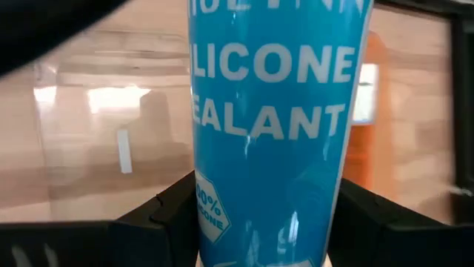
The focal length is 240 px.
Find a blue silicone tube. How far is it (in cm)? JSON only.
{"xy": [277, 48], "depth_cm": 5.4}
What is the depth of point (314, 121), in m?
0.060
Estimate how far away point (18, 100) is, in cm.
19.4
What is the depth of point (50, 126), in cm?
20.3
